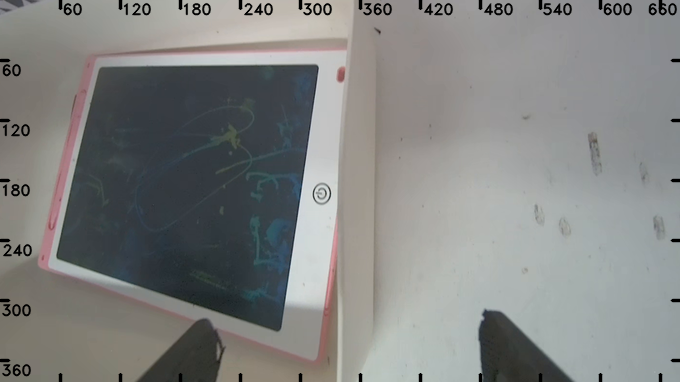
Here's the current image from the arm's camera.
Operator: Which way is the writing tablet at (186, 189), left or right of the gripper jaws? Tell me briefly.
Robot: From what I can see, left.
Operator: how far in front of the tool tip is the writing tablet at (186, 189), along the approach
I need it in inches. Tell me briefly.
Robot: 5.7 in along the approach axis.
